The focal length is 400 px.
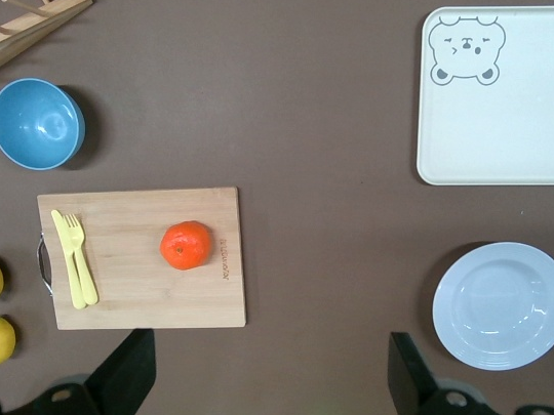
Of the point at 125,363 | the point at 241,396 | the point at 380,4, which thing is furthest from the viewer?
the point at 241,396

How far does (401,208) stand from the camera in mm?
636

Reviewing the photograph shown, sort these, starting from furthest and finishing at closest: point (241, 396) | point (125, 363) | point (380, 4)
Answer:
point (241, 396) → point (380, 4) → point (125, 363)

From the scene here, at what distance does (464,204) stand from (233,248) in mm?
382

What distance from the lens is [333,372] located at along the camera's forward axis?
69.5 centimetres

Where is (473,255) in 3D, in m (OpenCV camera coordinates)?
(0.312, 0.077, 0.613)

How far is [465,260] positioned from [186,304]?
1.522 ft

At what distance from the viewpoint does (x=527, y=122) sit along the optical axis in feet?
1.95

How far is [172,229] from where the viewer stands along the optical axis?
0.61m

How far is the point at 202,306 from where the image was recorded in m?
0.68

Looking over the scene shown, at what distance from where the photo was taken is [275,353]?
2.287 feet

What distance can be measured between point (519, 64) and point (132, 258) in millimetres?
687

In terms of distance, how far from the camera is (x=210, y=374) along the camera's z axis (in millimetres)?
714

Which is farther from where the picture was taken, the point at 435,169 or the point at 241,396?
the point at 241,396

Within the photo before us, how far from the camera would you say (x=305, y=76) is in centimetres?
61.3

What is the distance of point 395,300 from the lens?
66.5cm

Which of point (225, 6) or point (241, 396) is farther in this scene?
point (241, 396)

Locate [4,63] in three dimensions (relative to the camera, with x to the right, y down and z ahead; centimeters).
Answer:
(-43.1, -22.9, 64.6)

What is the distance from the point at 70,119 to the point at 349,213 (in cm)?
47.0

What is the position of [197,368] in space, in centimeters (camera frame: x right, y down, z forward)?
(-14.0, 28.6, 71.4)

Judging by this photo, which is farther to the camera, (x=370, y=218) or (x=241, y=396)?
(x=241, y=396)

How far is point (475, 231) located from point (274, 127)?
368 mm

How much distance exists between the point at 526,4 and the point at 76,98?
2.329 feet
